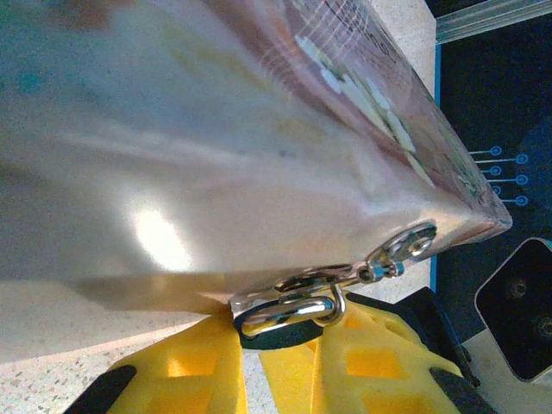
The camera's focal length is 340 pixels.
By my estimate, pixel (239, 376) is 60 millimeters from the camera.
The scene depth at pixel (154, 367) is 62 millimeters.
From the viewpoint of this photo, pixel (470, 128) is 639 millimeters away.
The distance of pixel (235, 297) from pixel (498, 372) is about 130 millimeters.
Of the two, pixel (498, 372) and pixel (201, 289), the farther is pixel (498, 372).
